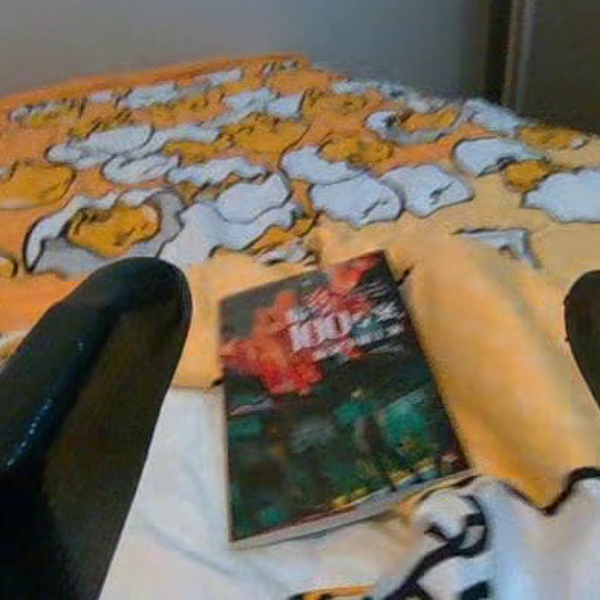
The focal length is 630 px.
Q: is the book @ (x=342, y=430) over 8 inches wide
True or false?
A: False
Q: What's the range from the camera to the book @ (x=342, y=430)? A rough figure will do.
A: 15 inches
